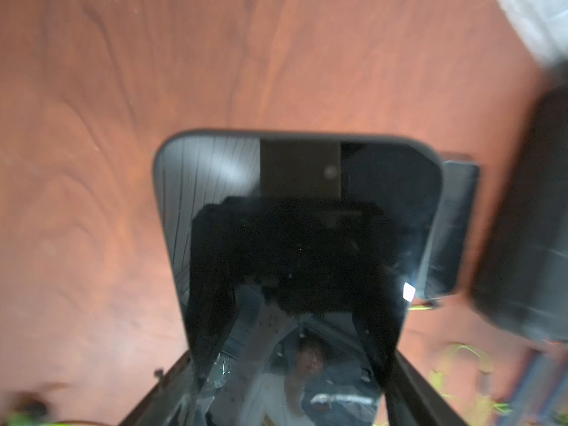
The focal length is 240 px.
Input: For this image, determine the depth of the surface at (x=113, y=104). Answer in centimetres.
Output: ~15.9cm
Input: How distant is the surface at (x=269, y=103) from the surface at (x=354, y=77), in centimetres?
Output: ~8.6cm
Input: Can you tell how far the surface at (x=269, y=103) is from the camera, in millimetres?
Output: ~193mm
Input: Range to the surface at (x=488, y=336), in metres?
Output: ~0.347m
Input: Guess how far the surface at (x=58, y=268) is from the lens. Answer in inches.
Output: ~6.4in
